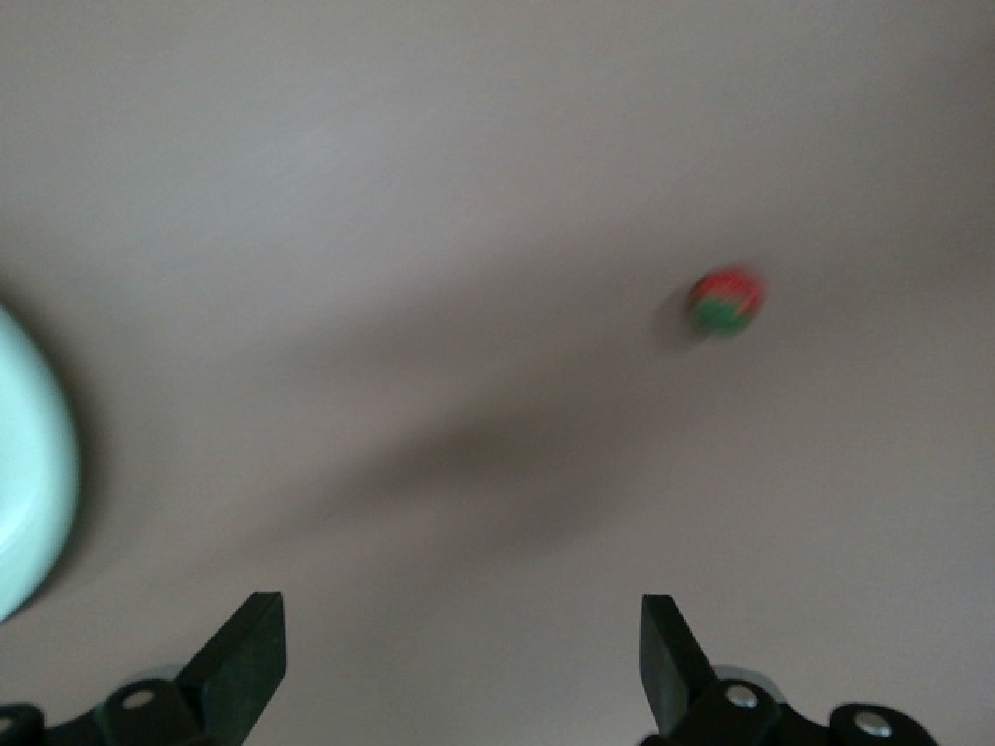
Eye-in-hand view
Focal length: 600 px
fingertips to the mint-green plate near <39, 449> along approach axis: 9.1cm
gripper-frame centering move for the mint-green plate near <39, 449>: 18.6cm to the left and 2.4cm up
